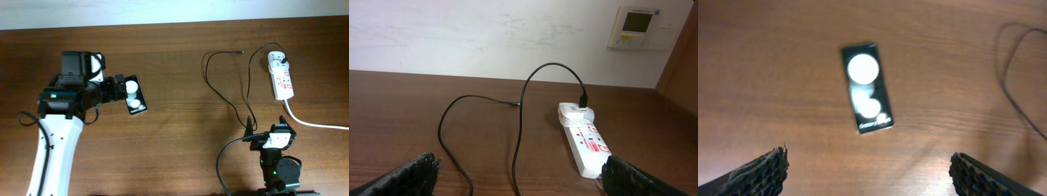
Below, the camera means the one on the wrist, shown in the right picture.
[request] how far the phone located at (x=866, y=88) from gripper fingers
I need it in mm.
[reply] Estimated at 245 millimeters.
